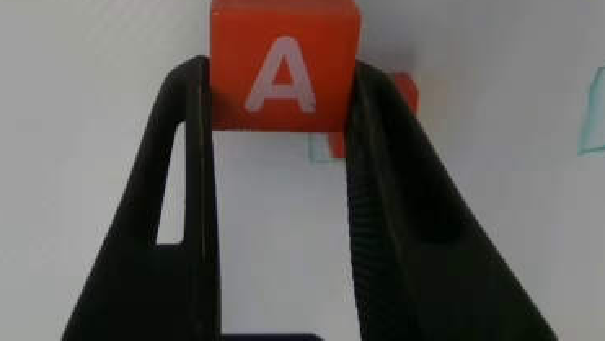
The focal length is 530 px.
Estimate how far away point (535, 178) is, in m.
0.221
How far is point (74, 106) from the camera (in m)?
0.208
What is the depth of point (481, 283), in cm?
7.2
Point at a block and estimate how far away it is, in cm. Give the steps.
Position in the image: (282, 26)
Endpoints: (211, 56), (355, 60)
Apparent size = √((355 − 211)² + (60 − 56)²) = 144 px
True size ≈ 3.2 cm
Depth = focal length × true size ÷ apparent size = 530 × 3.2 ÷ 144 = 11.8 cm
